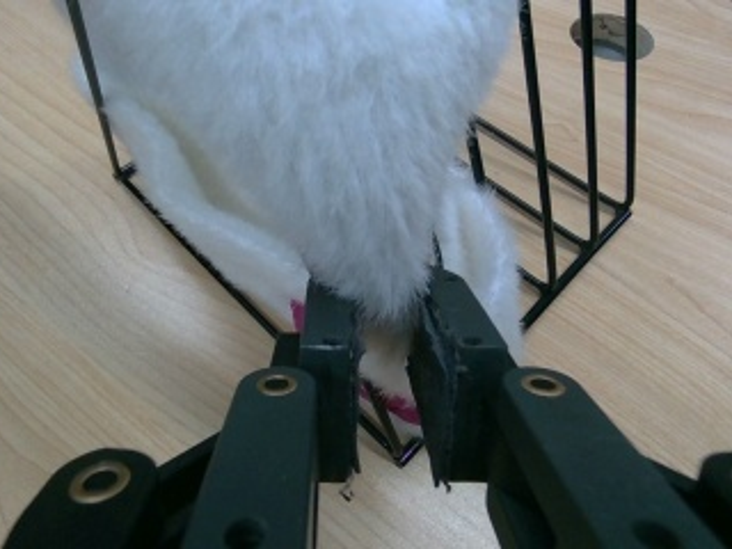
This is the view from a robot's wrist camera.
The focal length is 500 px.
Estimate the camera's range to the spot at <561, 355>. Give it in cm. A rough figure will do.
20 centimeters
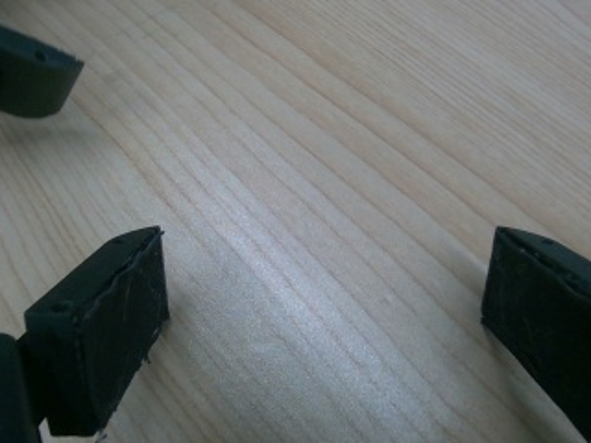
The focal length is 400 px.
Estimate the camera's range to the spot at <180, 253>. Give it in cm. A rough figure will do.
11 centimeters
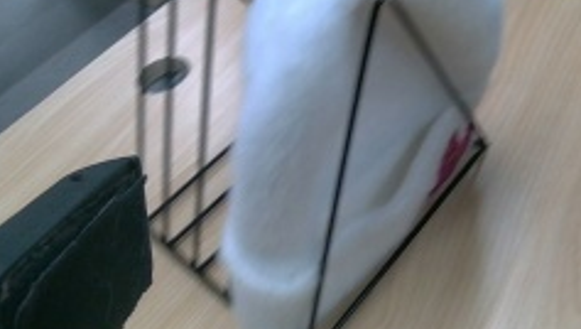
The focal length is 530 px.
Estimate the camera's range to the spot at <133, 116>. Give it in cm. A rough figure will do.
46 centimeters
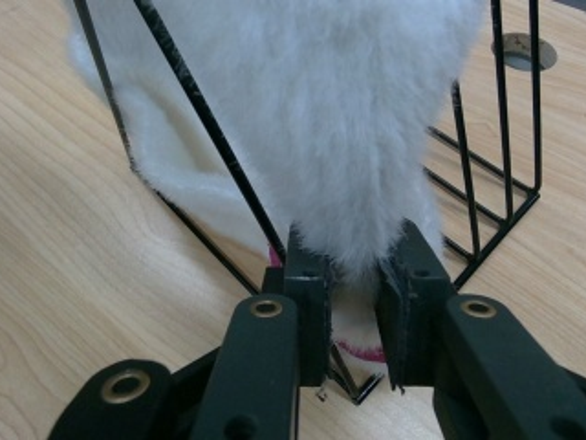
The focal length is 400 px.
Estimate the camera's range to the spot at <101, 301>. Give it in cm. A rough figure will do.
21 centimeters
